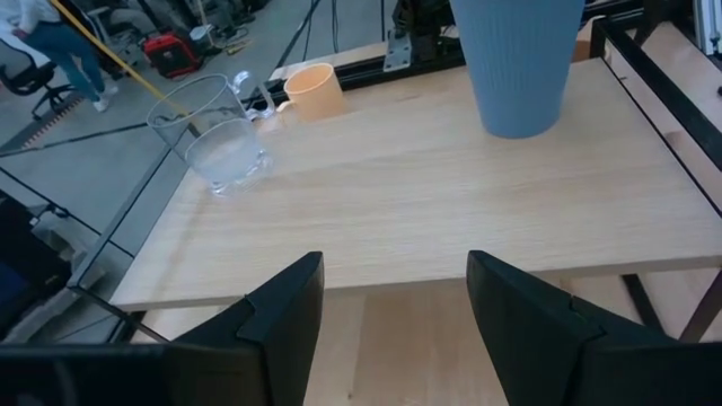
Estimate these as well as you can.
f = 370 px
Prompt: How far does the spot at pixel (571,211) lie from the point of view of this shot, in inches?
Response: 8.4 inches

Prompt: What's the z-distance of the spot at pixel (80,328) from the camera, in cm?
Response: 164.5 centimeters

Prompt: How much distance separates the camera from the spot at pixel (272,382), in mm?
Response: 64 millimeters

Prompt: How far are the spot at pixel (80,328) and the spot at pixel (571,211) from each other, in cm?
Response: 208.7 centimeters

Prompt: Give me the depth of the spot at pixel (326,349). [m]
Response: 0.361 meters

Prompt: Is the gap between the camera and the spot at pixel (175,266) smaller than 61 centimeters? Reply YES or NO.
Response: YES

